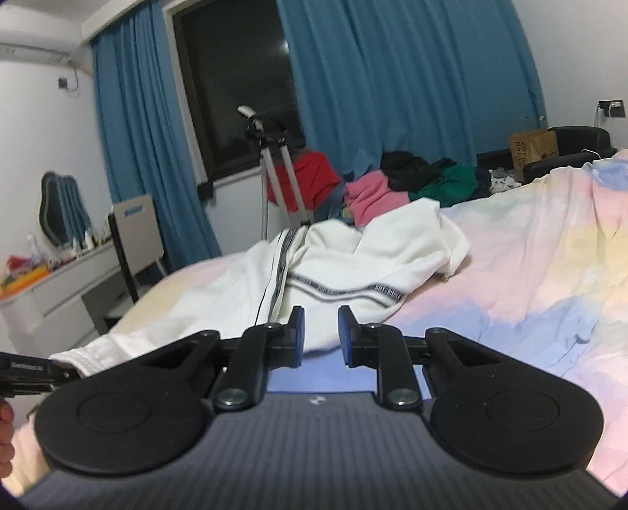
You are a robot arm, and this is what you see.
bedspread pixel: column 529, row 274
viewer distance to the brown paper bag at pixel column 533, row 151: 1.25 m
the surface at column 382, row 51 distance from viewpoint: 1.27 m
